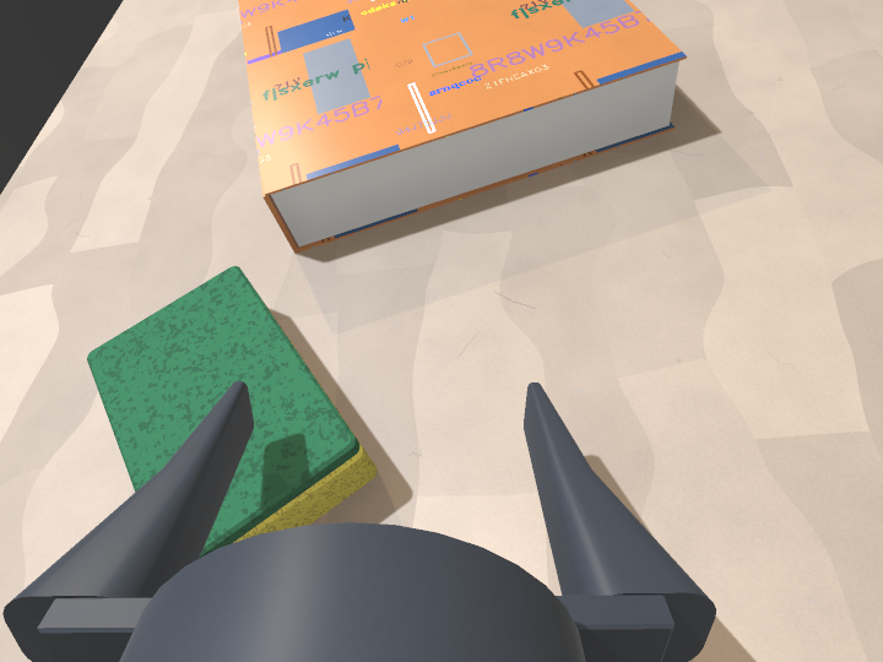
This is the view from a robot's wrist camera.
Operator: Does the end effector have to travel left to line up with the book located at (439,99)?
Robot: No.
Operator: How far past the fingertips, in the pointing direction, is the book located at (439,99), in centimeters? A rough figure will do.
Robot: Estimated 12 centimeters.
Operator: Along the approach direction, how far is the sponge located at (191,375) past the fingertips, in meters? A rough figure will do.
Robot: 0.03 meters in the pointing direction.
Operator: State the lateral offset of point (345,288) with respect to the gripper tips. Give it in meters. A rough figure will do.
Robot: About 0.02 meters left, I think.
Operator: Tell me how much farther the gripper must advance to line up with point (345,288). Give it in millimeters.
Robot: 78 millimeters more.
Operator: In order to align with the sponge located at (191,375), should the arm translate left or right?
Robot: Left for the sponge located at (191,375).
